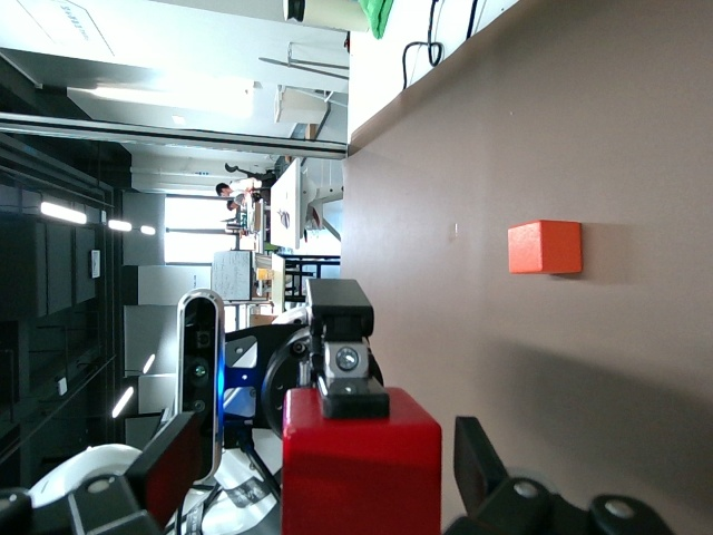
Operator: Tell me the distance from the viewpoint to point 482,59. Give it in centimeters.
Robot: 57.4 cm
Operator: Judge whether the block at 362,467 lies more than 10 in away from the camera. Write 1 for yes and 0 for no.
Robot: 0
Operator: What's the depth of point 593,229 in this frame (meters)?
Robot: 0.397 m
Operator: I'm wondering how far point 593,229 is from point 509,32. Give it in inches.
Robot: 11.0 in
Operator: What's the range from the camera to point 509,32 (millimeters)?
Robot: 519 mm
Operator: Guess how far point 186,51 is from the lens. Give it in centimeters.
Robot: 252.0 cm
